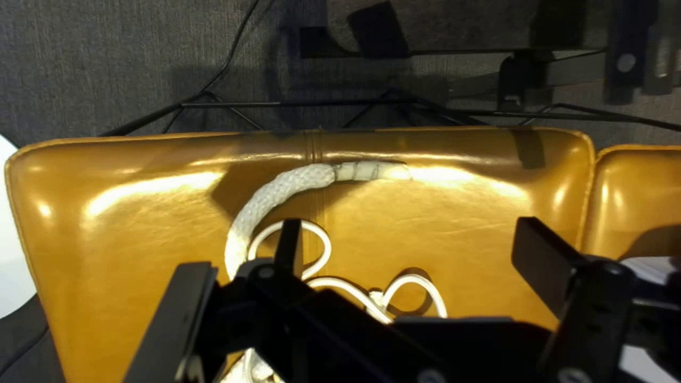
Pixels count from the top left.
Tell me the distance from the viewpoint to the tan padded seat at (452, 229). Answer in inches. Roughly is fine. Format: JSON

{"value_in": 13}

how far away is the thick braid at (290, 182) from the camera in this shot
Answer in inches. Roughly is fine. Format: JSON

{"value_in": 12}

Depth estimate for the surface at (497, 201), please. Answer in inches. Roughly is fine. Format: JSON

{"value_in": 12}

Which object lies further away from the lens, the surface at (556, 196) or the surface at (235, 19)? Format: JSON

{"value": "surface at (235, 19)"}

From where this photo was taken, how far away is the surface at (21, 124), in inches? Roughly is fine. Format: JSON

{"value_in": 37}

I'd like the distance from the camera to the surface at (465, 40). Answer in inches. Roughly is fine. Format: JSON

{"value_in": 9}

